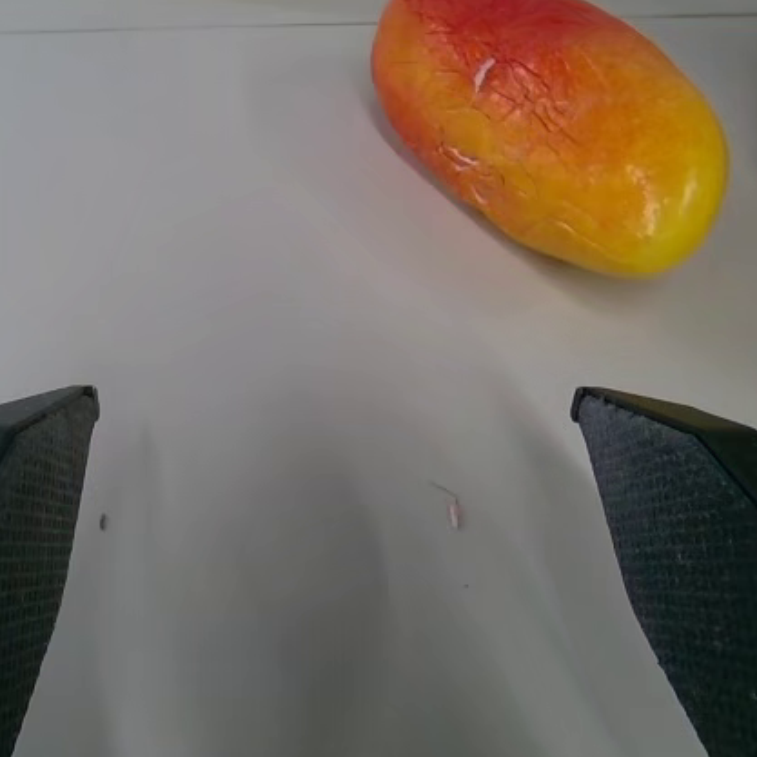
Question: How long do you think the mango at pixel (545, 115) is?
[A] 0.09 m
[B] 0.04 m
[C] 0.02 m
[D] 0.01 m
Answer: A

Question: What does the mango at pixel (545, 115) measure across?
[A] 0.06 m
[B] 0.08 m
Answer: A

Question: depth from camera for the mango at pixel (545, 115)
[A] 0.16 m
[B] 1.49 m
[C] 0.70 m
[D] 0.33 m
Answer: A

